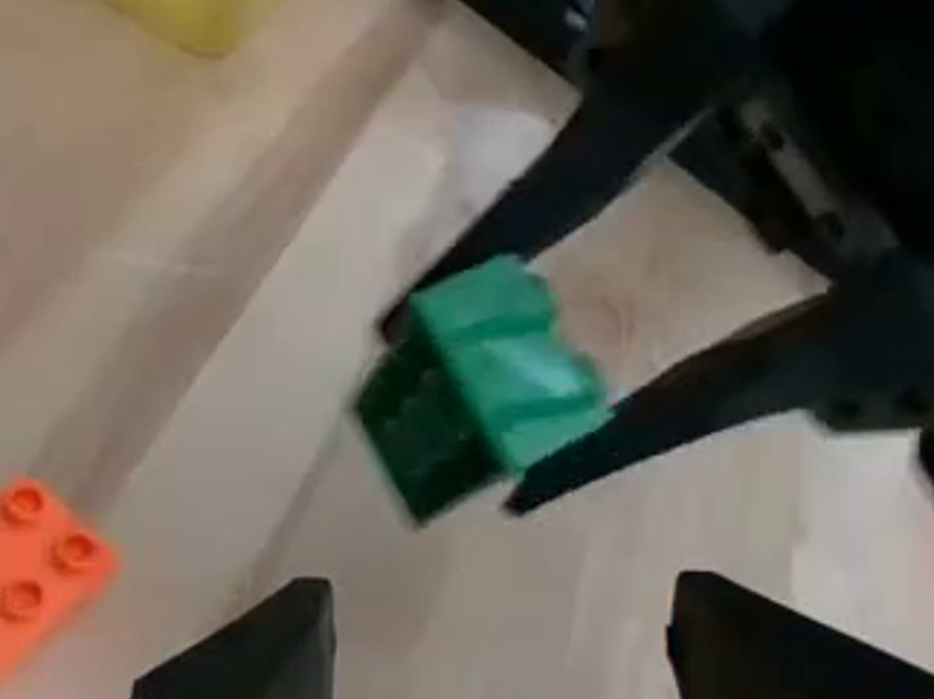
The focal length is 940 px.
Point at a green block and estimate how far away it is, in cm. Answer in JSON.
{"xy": [477, 384], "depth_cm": 15.4}
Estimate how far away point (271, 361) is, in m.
0.291
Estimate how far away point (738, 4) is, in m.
0.149
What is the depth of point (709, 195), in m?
0.498
